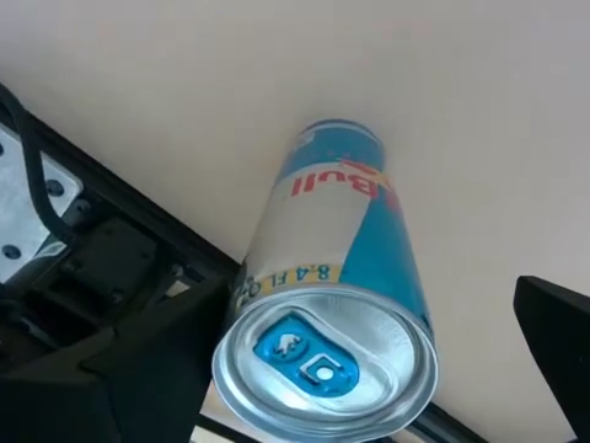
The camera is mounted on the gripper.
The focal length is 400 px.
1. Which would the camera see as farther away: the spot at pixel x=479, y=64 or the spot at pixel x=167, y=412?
spot at pixel x=479, y=64
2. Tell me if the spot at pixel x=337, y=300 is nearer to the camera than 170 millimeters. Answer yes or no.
yes
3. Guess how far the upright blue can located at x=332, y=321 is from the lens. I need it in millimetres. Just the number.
98
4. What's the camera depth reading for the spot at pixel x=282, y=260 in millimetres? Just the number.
104
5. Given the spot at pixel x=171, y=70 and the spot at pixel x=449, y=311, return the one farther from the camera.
spot at pixel x=449, y=311
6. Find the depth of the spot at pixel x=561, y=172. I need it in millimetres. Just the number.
227
